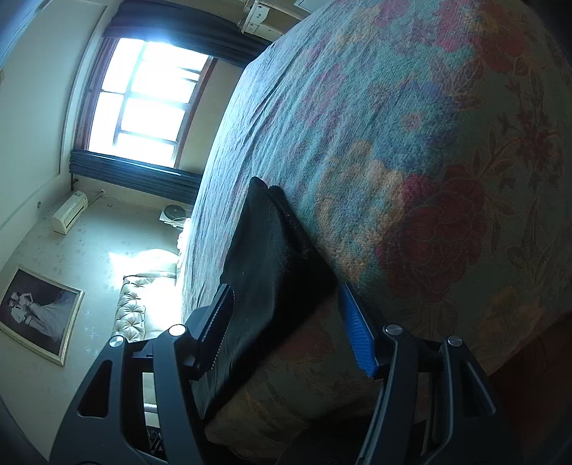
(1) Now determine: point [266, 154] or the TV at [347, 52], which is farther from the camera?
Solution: Not in this picture.
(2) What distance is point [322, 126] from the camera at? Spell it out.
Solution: Seventeen centimetres.
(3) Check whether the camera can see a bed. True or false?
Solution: True.
